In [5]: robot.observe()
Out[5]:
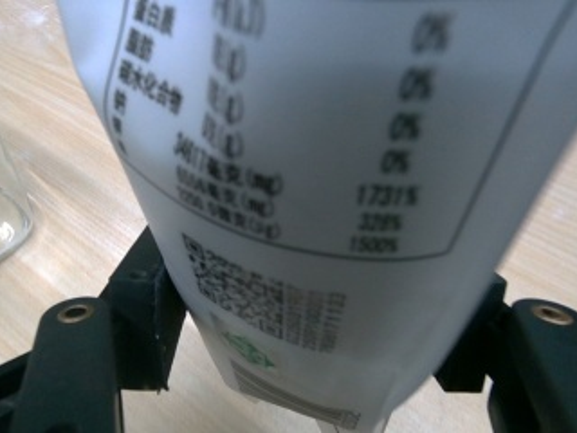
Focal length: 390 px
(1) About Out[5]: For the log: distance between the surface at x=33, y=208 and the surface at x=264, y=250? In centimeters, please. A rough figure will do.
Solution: 20
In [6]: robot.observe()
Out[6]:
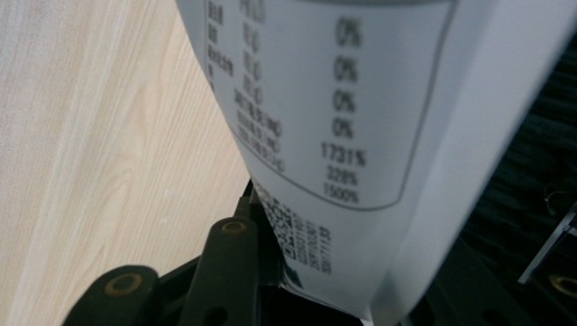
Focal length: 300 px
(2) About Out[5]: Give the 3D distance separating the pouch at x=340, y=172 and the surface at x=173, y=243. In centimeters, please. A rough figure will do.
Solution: 3
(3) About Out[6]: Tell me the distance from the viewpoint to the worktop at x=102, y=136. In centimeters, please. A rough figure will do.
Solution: 22
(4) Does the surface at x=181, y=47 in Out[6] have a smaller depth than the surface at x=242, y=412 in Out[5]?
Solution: no
